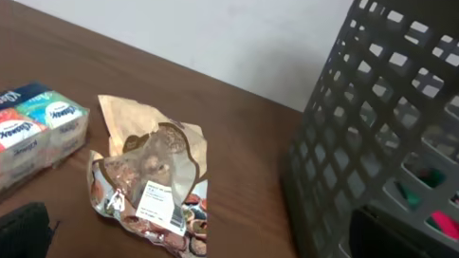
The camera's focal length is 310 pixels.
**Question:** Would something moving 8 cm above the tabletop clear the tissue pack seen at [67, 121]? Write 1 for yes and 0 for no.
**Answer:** 1

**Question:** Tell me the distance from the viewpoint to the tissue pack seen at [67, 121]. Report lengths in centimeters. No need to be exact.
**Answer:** 29 cm

